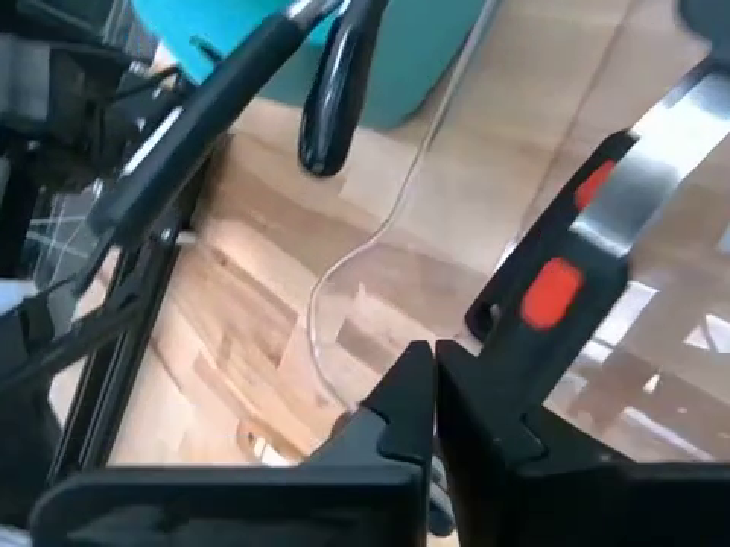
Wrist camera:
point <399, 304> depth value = 29.7 centimetres
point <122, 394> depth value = 51.0 centimetres
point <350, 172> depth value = 33.8 centimetres
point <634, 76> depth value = 21.9 centimetres
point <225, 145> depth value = 44.6 centimetres
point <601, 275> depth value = 13.3 centimetres
